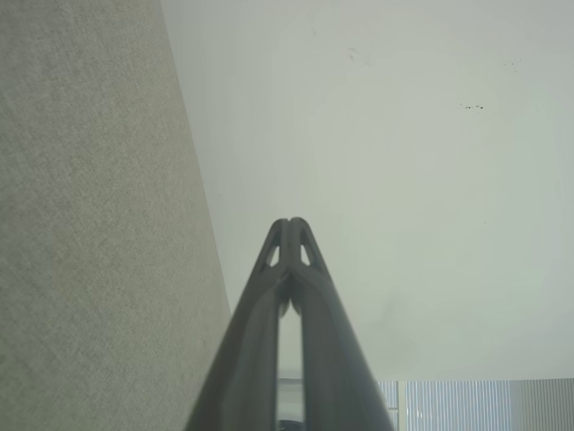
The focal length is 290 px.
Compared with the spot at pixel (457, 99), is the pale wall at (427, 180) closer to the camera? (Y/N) N
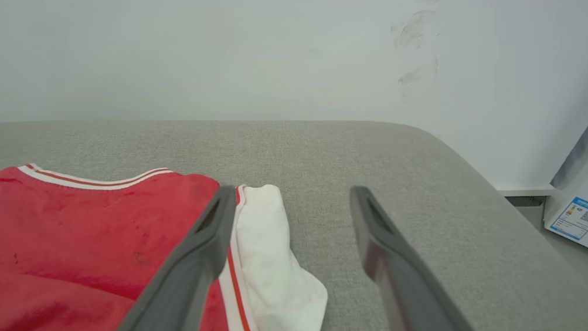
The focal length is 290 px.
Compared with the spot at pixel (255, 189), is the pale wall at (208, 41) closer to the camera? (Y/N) N
